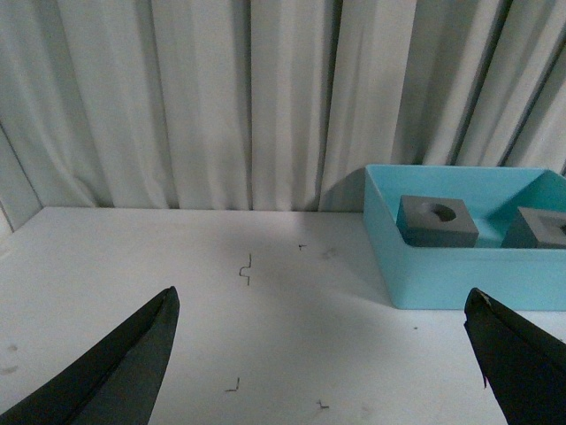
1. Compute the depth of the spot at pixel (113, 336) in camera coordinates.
~0.08 m.
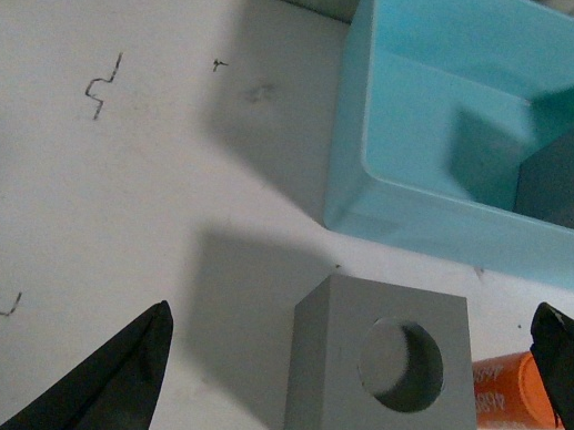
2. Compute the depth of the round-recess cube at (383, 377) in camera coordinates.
~0.24 m.
